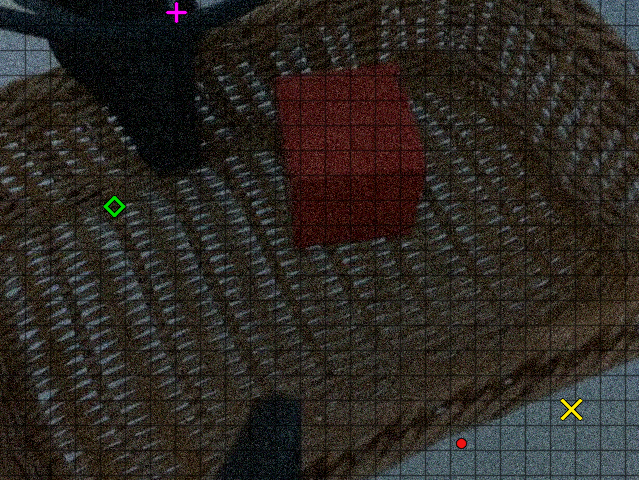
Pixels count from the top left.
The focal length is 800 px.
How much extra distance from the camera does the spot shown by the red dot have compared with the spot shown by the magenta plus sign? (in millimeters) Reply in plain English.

About 216 mm further away.

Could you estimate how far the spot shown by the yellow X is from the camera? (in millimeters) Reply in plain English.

The spot shown by the yellow X sits about 525 mm away.

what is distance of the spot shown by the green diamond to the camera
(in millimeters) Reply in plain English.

It's roughly 468 mm from the lens.

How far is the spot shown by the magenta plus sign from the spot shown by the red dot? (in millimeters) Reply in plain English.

The distance is about 332 mm.

